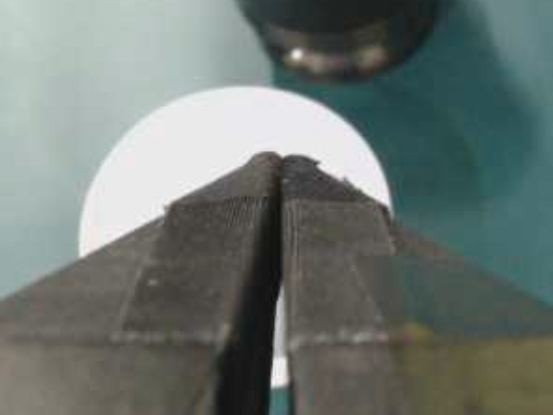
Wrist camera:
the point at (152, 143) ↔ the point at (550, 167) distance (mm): 127
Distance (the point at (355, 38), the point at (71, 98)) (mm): 108
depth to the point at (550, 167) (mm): 365
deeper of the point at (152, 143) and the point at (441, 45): point at (441, 45)
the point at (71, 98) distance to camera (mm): 412
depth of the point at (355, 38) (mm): 365
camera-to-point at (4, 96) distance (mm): 417
